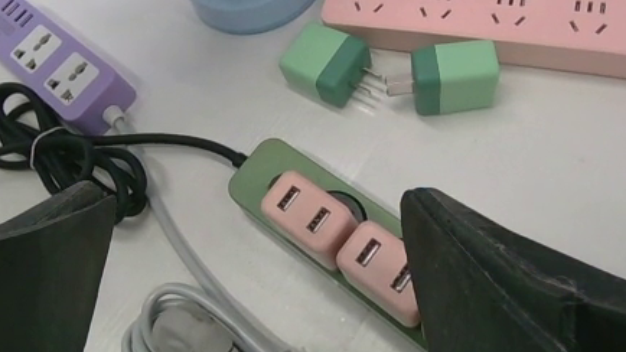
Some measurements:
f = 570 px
If the arms must not cross, with one working from the image's left and the other from its right, which object goes to the right arm, the teal plug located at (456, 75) or the purple power strip?
The teal plug.
If this photo were printed on thin paper and viewed from the back against a light, which side would the purple power strip be on, left or right?
Right.
Before grasping, the arm should get the teal plug into the image centre. Should the camera yaw right or left?
Right.
In OpenGL-style texture coordinates with v = 0 at the bottom of the image, which has the smaller v, the round blue socket hub or the teal plug?
The teal plug.
